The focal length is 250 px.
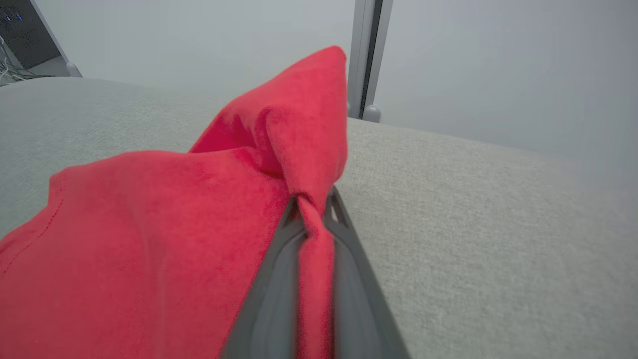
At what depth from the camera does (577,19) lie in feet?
1.142

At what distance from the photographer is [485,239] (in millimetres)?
165

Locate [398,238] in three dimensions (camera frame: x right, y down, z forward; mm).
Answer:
(54, 41, 163)

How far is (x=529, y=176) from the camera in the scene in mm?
224

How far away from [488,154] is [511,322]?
18.0 centimetres

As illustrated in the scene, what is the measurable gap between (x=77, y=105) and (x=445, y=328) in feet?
1.483

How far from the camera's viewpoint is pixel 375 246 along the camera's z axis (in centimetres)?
15.7

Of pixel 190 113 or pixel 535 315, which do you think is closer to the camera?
pixel 535 315

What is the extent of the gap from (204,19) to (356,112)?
1.350 ft

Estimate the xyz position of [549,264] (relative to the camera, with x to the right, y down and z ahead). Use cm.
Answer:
(15.2, 5.8, 15.2)

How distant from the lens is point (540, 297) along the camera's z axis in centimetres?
13.6

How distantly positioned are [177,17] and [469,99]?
681 mm

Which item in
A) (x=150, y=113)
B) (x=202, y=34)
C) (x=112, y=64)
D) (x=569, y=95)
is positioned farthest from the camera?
(x=112, y=64)

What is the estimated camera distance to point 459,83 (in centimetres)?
46.9

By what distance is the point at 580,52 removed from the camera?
371mm

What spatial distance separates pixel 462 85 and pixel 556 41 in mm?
148

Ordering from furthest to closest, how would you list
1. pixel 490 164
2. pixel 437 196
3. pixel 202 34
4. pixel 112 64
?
1. pixel 112 64
2. pixel 202 34
3. pixel 490 164
4. pixel 437 196

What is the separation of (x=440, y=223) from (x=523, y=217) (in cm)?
7.1

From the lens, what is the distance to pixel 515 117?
47.3 centimetres

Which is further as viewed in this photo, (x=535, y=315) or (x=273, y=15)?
(x=273, y=15)

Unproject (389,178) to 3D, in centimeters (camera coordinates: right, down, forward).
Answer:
(6.2, 0.1, 20.8)

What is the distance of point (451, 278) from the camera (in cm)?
14.4

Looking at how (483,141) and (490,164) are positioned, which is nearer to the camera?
(490,164)
